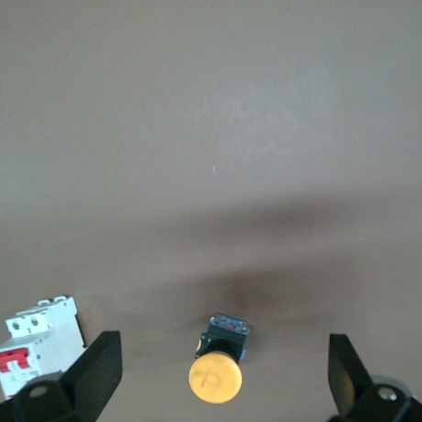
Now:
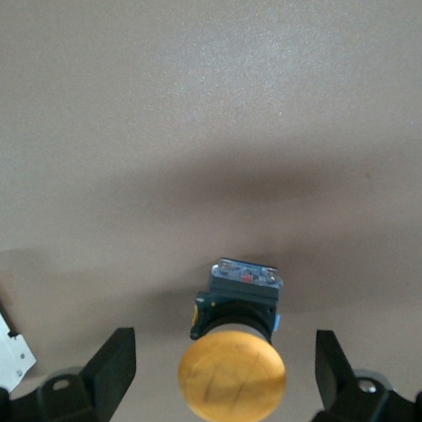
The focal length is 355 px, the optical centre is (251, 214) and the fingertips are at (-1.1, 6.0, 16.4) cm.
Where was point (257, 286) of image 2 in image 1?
[234, 332]
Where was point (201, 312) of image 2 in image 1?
[202, 344]
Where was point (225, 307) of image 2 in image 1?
[215, 342]
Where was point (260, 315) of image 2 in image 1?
[233, 349]
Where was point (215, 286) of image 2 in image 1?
[211, 330]
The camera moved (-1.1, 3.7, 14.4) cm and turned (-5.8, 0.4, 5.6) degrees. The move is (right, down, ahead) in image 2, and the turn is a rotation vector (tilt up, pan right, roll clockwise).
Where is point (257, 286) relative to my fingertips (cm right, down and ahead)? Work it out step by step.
Match in image 1: (234, 332)
Lens distortion: small
Without the rotation = (234, 332) rotated by (5.8, -0.4, -5.6) degrees = (242, 295)
Shift in x = 242 - 257 = -15 px
Pixels from centre = 242 - 251 = -9 px
Depth = (focal length * move right - pixels from centre * move ahead) / shift = (355 * (-1.1) - (-9) * 14.4) / (-15) = (-390.5 - (-129.6)) / (-15) = -260.9 / (-15) = 17.4 cm
Right of the camera = (x - centre x) * depth / focal length = (257 - 251) * 17.4 / 355 = 0.3 cm
Down from the camera = (y - centre y) * depth / focal length = (286 - 214) * 17.4 / 355 = 3.5 cm
Offset = (right, down, depth) - fingertips = (0.3, 3.5, 17.4) - (-1.1, 6.0, 16.4) = (1.4, -2.5, 1.0) cm
Would the fingertips close on that exact spot? no
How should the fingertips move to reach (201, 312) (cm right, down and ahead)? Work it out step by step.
Match in image 1: (202, 344)
Lens distortion: small
Without the rotation = (202, 344) rotated by (5.8, -0.4, -5.6) degrees = (212, 309)
Shift in x = 212 - 201 = 11 px
Pixels from centre = 212 - 251 = -39 px
Depth = (focal length * move right - pixels from centre * move ahead) / shift = (355 * (-1.1) - (-39) * 14.4) / 11 = (-390.5 - (-561.6)) / 11 = 171.1 / 11 = 15.6 cm
Right of the camera = (x - centre x) * depth / focal length = (201 - 251) * 15.6 / 355 = -2.2 cm
Down from the camera = (y - centre y) * depth / focal length = (312 - 214) * 15.6 / 355 = 4.3 cm
Offset = (right, down, depth) - fingertips = (-2.2, 4.3, 15.6) - (-1.1, 6.0, 16.4) = (-1.1, -1.7, -0.8) cm
Would the fingertips close on that exact spot? maybe
